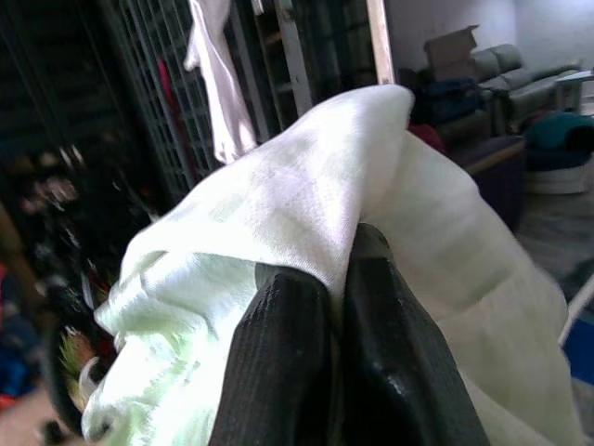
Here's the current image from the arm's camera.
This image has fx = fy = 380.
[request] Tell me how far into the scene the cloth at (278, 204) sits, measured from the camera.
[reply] ~82 millimetres
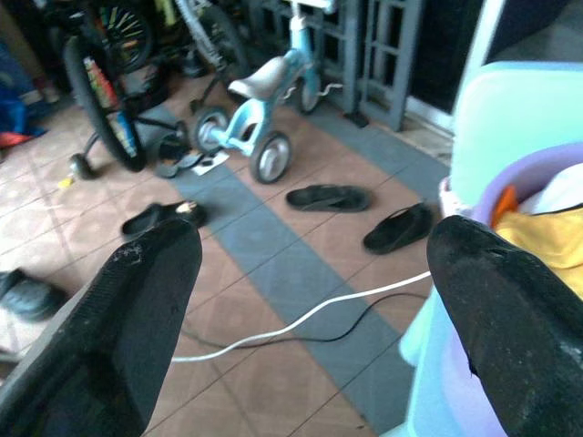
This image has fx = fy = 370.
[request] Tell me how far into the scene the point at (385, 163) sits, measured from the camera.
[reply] ~1172 millimetres
